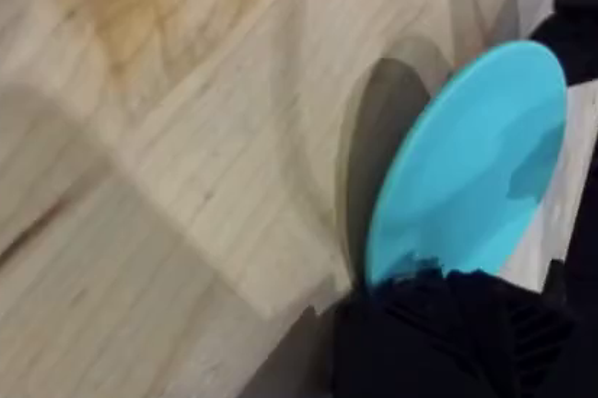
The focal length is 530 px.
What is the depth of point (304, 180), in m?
0.145
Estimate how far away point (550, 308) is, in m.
0.163
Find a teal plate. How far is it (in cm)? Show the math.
Pixel: (472, 170)
Edges: (425, 265), (535, 44)
Span in the image = √((535 - 425)² + (265 - 44)²) = 247 px
Real span ≈ 8.2 cm
Distance = focal length × real span / span in the image = 530 × 8.2 / 247 = 17.6 cm
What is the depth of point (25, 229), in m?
0.083
